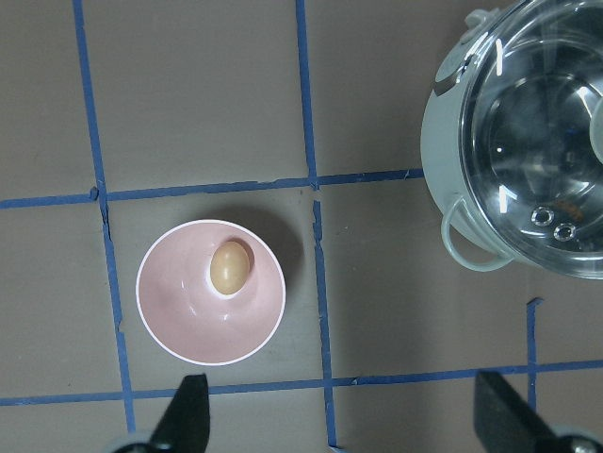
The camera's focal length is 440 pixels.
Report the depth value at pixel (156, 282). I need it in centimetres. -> Estimated at 46 centimetres.
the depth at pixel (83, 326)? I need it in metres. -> It's 0.51 metres away.
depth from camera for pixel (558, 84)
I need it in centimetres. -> It's roughly 42 centimetres from the lens.
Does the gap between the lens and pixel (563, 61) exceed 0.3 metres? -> yes
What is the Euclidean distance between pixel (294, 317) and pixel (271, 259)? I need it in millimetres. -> My estimate is 90 millimetres.
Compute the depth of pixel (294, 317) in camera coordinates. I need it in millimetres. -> Approximately 505 millimetres.
